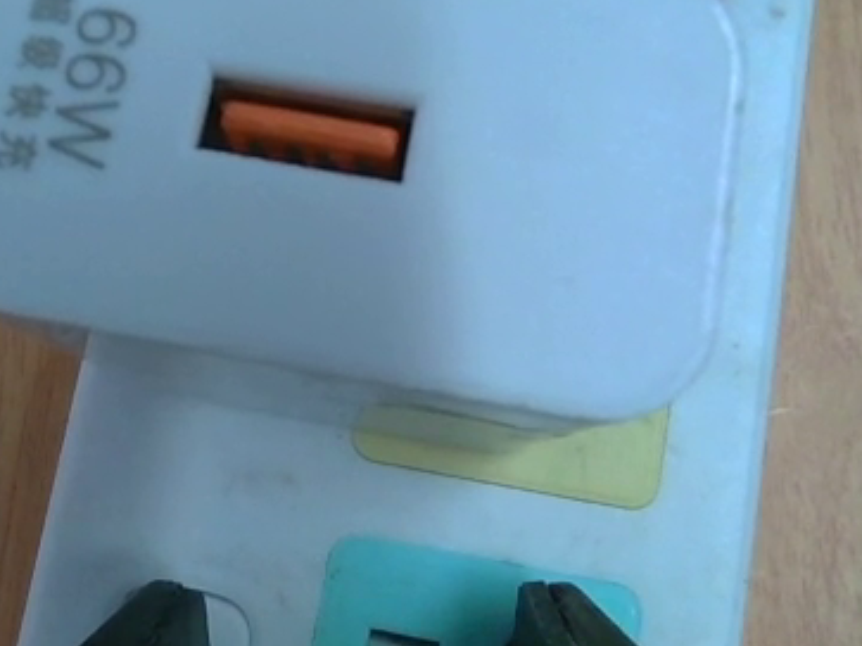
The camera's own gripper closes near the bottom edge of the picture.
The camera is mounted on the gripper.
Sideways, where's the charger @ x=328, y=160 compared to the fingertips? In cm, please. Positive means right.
-0.2
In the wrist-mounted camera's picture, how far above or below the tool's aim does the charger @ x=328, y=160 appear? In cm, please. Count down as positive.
-5.5
